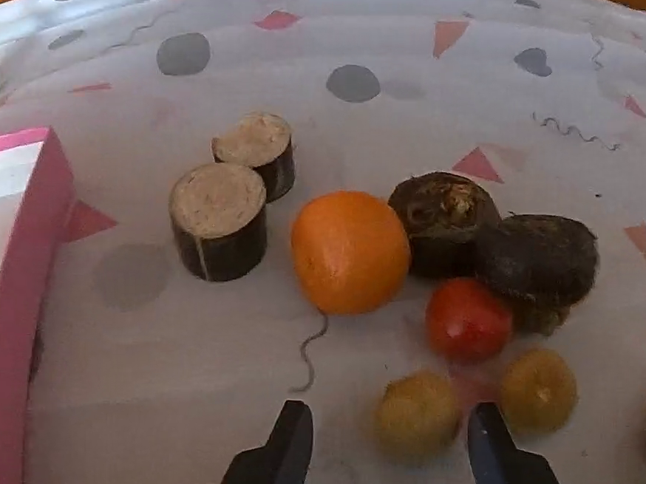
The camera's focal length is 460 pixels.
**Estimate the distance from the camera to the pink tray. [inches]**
The image puts the pink tray at a depth of 4.3 inches.

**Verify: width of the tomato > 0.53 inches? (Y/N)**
Y

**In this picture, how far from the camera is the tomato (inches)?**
The camera's distance to the tomato comes out to 5.5 inches.

